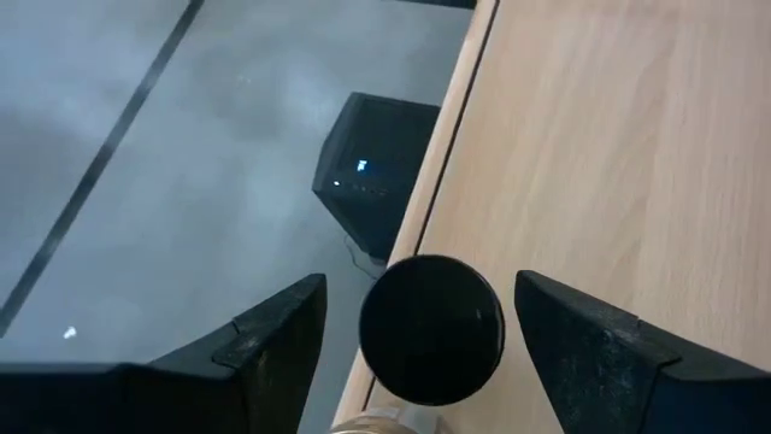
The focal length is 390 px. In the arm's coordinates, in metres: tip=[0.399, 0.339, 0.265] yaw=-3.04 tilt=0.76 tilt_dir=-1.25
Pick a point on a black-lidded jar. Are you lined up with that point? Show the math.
Black-lidded jar: pixel (430, 328)
Going straight down, the gripper lands at: (428, 295)
Offset right in the image ≈ 0.000 m
Offset up in the image ≈ -0.009 m
Image right, in the arm's axes = (cos(yaw), sin(yaw)) = (cos(-3.04), sin(-3.04)) = (-0.995, -0.101)
Image up, in the arm's axes = (-sin(yaw), cos(yaw)) = (0.101, -0.995)
Move = offset right × image right + offset up × image up = 0.000 × (-0.995, -0.101) + (-0.009) × (0.101, -0.995) = (-0.001, 0.009) m
New position = tip + move = (0.399, 0.339) + (-0.001, 0.009) = (0.398, 0.348) m
Length of the move = √((-0.001)² + 0.009²) = 0.009 m
Lined up (within 0.02 m)? 0.009 < 0.02, so yes
